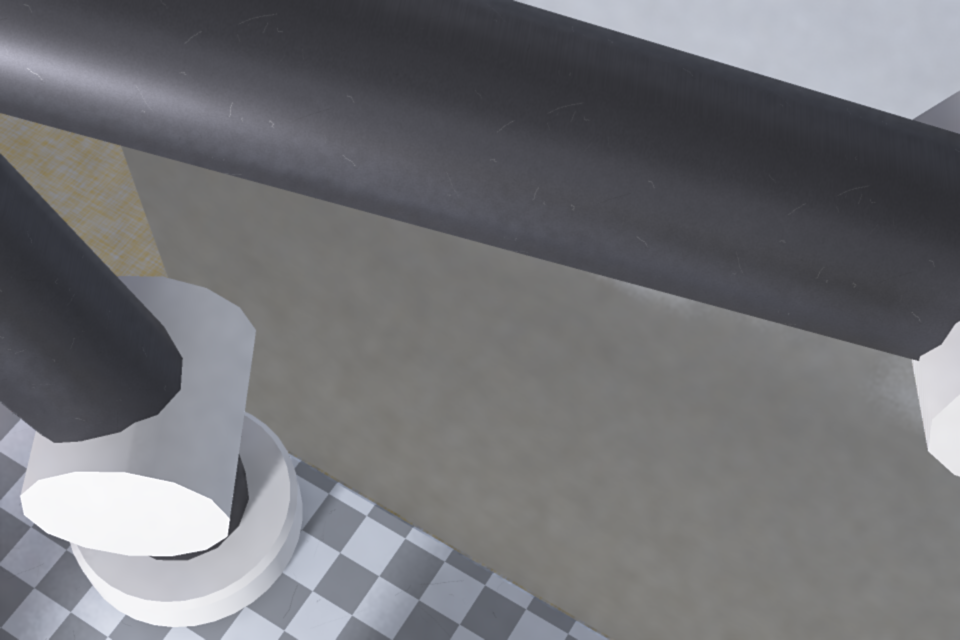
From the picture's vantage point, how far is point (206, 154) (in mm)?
412

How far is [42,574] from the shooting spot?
796 mm

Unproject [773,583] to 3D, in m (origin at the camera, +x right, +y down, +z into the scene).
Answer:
(0.307, 0.276, 1.348)

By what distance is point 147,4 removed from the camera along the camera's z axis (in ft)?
1.259

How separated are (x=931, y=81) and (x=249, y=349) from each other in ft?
1.389

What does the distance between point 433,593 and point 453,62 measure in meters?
0.463

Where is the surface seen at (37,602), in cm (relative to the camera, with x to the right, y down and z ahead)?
(-27.0, 17.2, 78.6)

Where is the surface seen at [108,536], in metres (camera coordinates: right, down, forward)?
(-0.199, 0.116, 0.691)

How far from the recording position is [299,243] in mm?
1360

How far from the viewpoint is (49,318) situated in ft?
1.871

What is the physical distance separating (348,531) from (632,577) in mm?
795

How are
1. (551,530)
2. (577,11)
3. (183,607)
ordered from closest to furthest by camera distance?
(183,607) → (577,11) → (551,530)

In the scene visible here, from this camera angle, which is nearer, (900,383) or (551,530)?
(900,383)

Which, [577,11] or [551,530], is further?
[551,530]

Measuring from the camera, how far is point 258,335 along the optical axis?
1615 mm

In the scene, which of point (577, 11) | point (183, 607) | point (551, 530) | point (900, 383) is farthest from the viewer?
point (551, 530)

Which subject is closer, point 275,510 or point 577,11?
point 275,510

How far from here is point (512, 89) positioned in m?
0.401

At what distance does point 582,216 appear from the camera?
41.4 cm

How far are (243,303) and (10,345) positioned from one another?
1002 millimetres

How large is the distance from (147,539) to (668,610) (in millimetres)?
981

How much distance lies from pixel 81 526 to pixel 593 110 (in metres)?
0.409

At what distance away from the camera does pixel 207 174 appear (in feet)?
4.453
